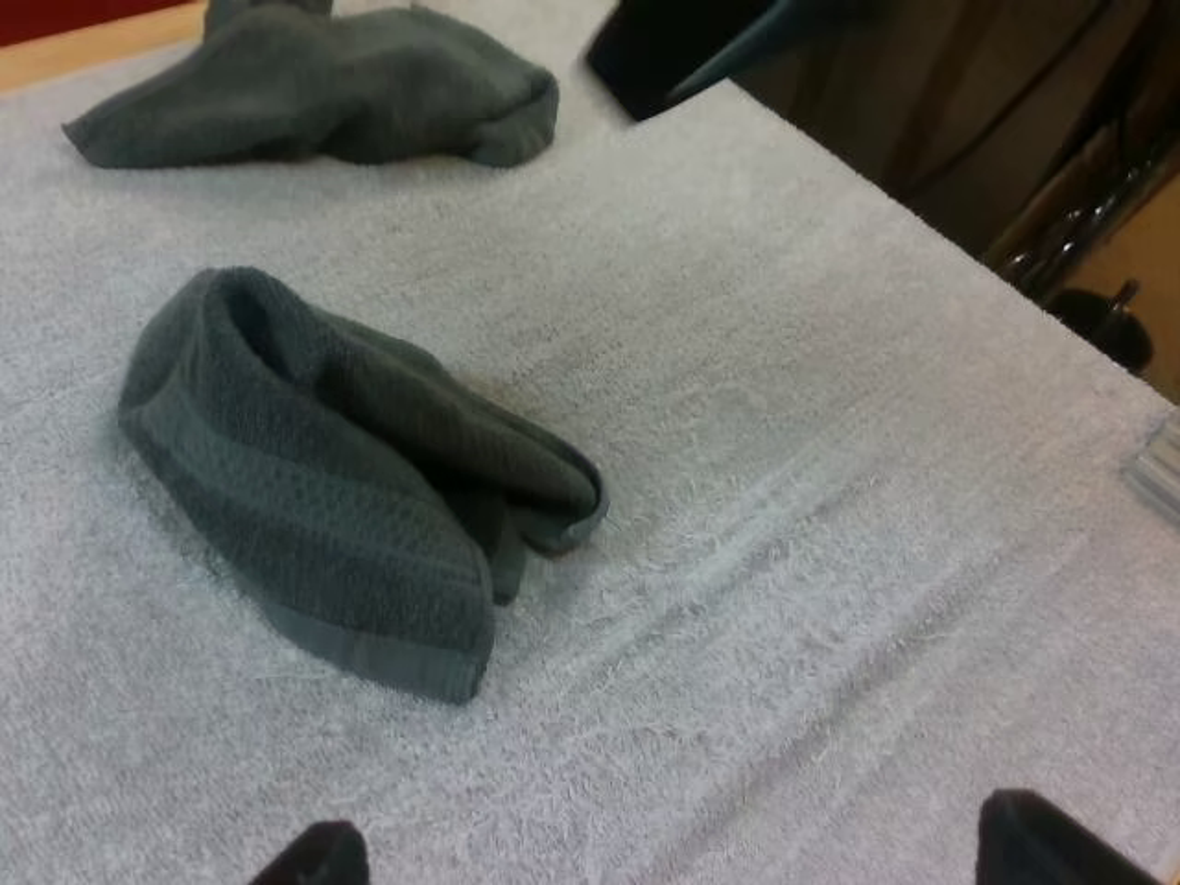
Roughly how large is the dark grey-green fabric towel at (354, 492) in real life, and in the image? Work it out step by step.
True size ~ 15.7 cm
Endpoints: (135, 350), (513, 595)
Apparent size = sqrt((513 - 135)**2 + (595 - 350)**2) = 450 px
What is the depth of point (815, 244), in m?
0.57
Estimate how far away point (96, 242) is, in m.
0.45
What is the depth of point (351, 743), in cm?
35.4
